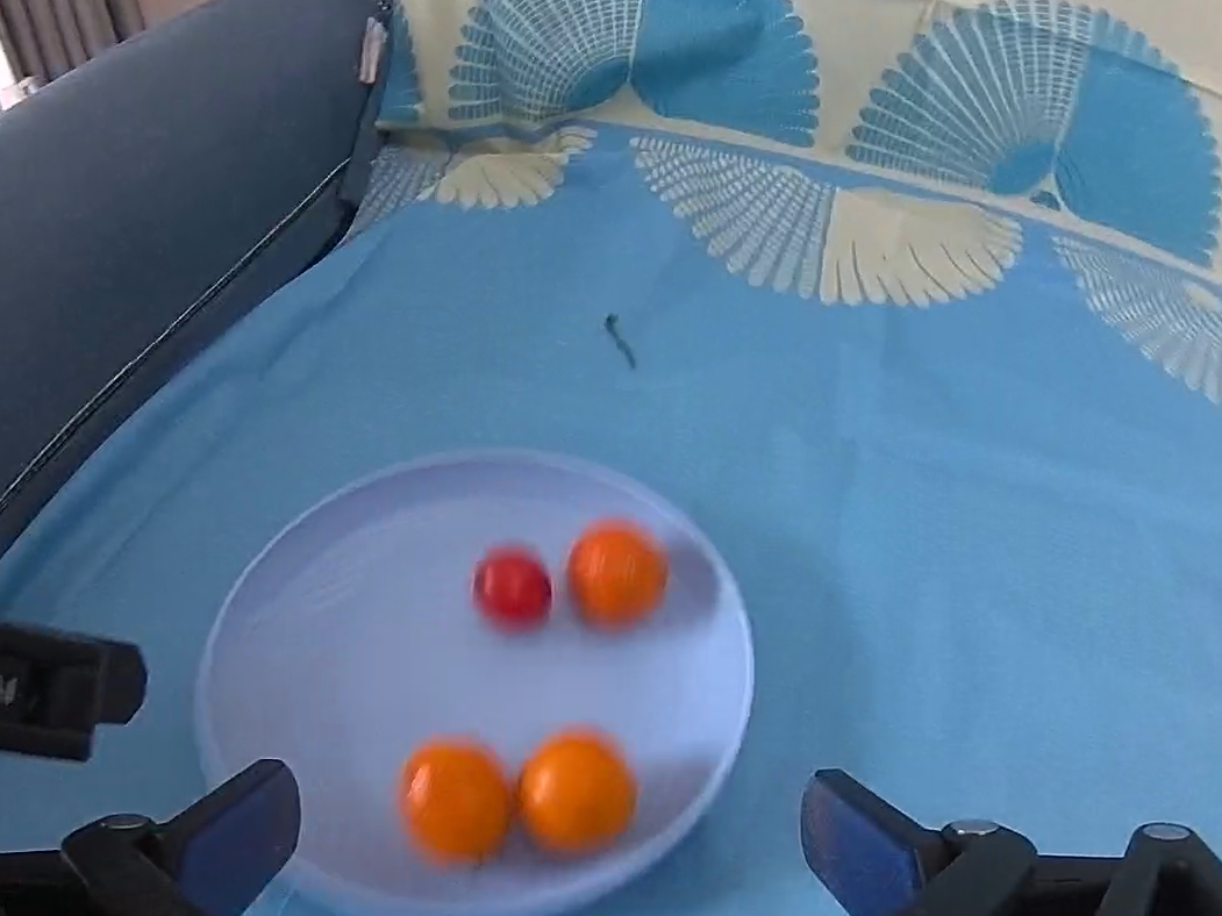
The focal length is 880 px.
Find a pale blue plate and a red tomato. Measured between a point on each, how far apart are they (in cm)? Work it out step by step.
Pale blue plate: pixel (236, 677), depth ~ 30.4 cm
Red tomato: pixel (512, 586), depth ~ 31.8 cm
Gap across the image ~ 10.6 cm
Depth gap = 31.8 - 30.4 = 1.4 cm
Distance = sqrt(gap across the image**2 + depth gap**2) = sqrt(10.6**2 + 1.4**2) = 10.7 cm
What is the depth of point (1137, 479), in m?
0.354
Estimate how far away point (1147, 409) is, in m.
0.382
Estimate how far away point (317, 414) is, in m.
0.421
